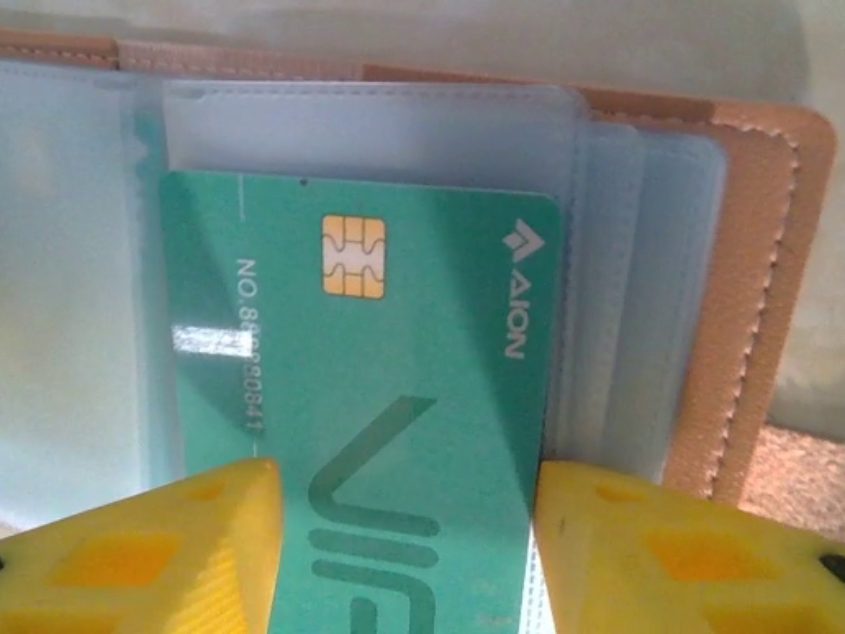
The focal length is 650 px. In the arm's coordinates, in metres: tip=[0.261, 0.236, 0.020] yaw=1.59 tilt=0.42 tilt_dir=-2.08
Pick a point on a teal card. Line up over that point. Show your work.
Teal card: pixel (379, 325)
Spot straight below the gripper: (415, 491)
Offset right in the picture ≈ -0.004 m
Offset up in the picture ≈ 0.026 m
Picture right, in the arm's axes = (cos(yaw), sin(yaw)) = (cos(1.59), sin(1.59)) = (-0.019, 1.000)
Picture up, in the arm's axes = (-sin(yaw), cos(yaw)) = (-1.000, -0.019)
Move = offset right × picture right + offset up × picture up = -0.004 × (-0.019, 1.000) + 0.026 × (-1.000, -0.019) = (-0.026, -0.004) m
Goal = tip + move = (0.261, 0.236) + (-0.026, -0.004) = (0.235, 0.232) m
Length of the move = √((-0.026)² + (-0.004)²) = 0.026 m
Lined up to begin with (within 0.02 m)? 0.026 ≥ 0.02, so no
